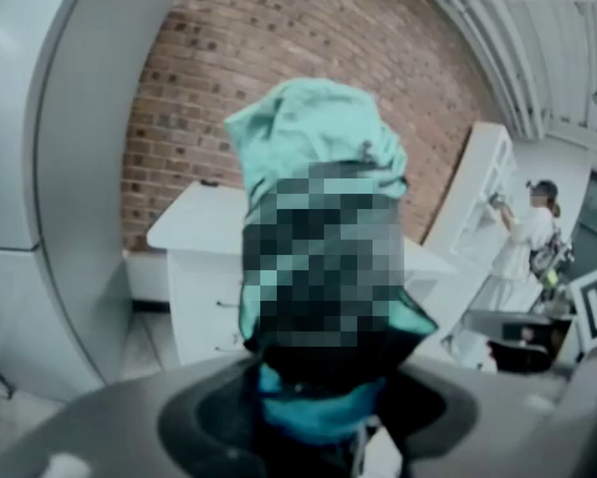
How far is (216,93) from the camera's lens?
660 millimetres

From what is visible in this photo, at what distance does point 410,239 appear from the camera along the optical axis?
1.451m

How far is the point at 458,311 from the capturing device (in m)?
1.158

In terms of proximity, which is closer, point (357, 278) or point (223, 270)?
point (357, 278)

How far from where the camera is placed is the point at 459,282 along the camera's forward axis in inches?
46.72

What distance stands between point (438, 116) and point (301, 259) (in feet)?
5.324

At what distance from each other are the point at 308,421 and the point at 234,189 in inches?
34.18

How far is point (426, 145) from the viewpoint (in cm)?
111.3

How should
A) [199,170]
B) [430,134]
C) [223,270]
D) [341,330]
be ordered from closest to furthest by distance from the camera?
[341,330], [223,270], [199,170], [430,134]

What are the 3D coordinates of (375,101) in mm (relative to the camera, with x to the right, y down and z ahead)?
(400, -759, 883)

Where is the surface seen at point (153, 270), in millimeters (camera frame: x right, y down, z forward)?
(-703, 142, 818)

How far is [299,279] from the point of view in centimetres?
7.7

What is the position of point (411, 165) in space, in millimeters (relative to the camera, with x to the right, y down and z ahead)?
(750, -515, 1138)

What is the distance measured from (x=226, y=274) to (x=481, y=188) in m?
1.754

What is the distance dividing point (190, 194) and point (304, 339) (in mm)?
635

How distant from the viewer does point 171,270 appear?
36.5cm

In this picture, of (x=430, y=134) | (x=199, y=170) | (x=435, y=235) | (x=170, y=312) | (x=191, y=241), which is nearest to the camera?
(x=191, y=241)

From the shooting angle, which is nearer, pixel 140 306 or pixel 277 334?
pixel 277 334

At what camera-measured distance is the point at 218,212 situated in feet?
1.629

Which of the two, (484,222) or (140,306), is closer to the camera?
(140,306)

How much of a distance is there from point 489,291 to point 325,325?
1757mm

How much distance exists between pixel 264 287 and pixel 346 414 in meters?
0.074

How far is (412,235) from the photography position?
1.443 metres
